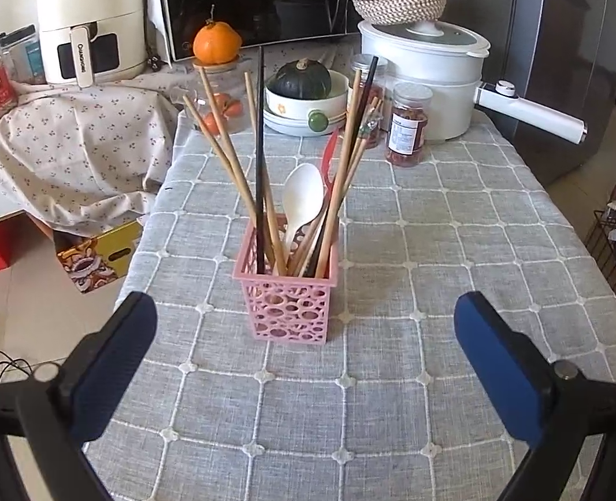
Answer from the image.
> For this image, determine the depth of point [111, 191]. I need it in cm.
About 65.6 cm.
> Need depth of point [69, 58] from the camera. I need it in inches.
Depth: 19.3 in.
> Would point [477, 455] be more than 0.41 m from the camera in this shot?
no
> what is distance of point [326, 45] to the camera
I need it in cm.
Point [326, 45] sits about 68.9 cm away.
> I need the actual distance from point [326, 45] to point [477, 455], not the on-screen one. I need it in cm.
Just about 77.6 cm.
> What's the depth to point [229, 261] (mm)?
Approximately 398 mm.
